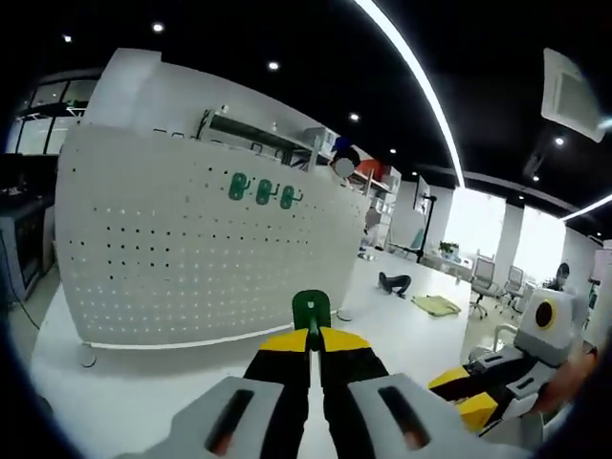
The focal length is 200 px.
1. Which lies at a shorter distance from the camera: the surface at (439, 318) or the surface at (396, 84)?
surface at (439, 318)
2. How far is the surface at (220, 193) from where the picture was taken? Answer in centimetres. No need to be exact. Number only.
29
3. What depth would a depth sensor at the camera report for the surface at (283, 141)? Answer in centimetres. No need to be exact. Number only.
252
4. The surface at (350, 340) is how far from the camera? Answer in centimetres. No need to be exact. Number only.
8
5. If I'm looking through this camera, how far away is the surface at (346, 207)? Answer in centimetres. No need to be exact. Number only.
50
